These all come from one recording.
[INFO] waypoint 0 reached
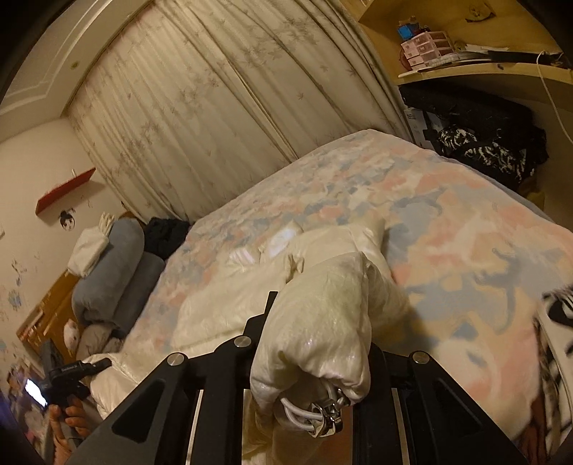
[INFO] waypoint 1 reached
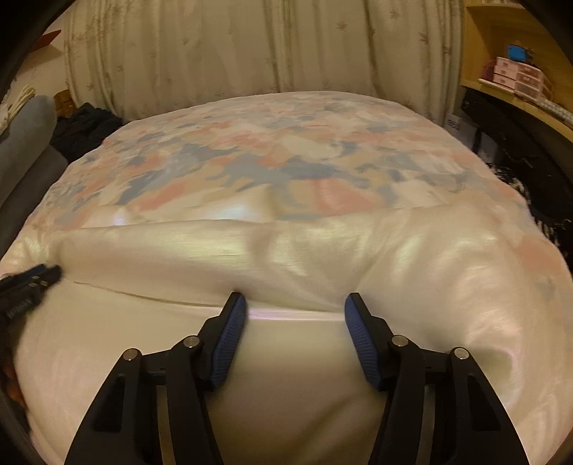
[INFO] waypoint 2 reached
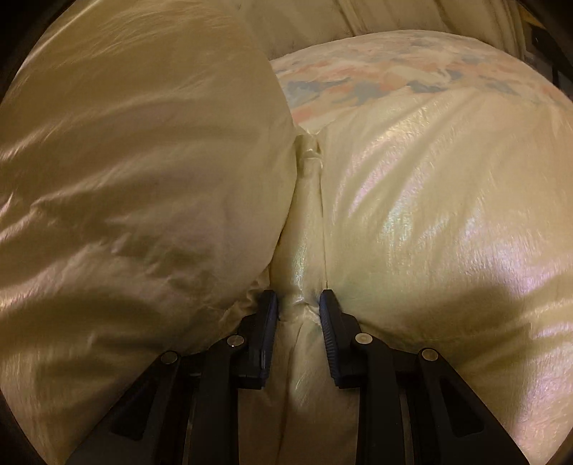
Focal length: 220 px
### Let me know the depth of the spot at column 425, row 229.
0.3 feet

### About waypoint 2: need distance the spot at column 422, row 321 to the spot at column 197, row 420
0.3 feet

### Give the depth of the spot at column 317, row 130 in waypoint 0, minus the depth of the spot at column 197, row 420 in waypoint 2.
5.2 feet

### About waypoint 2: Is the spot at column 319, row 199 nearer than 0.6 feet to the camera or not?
yes

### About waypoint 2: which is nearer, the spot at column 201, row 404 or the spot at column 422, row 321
the spot at column 201, row 404

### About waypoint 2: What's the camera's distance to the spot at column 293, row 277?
0.4 feet

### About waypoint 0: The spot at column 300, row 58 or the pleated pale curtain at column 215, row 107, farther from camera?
the pleated pale curtain at column 215, row 107

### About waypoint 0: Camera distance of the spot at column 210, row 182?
6.2 feet

